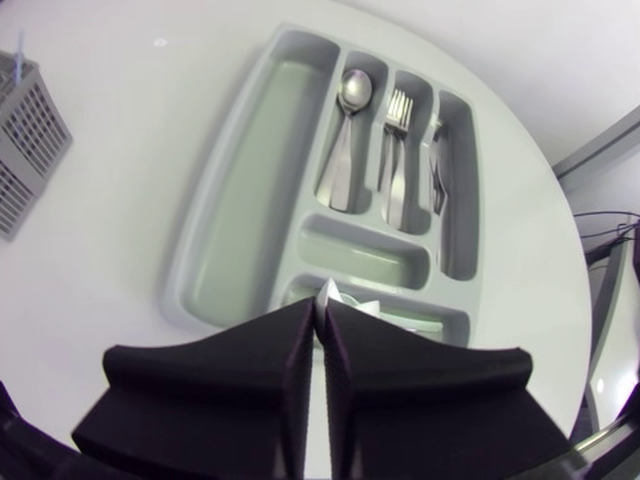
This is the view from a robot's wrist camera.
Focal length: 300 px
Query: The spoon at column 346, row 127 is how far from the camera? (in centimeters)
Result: Roughly 33.9 centimeters.
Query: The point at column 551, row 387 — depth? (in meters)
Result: Depth: 0.319 meters.
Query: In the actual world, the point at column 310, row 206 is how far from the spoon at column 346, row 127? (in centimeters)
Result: Estimated: 14.2 centimeters.
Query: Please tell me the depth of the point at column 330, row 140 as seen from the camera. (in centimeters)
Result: About 33.2 centimeters from the camera.
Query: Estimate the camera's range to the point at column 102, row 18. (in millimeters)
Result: 307 millimeters, roughly.
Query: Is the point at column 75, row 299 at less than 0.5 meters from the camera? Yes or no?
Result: Yes
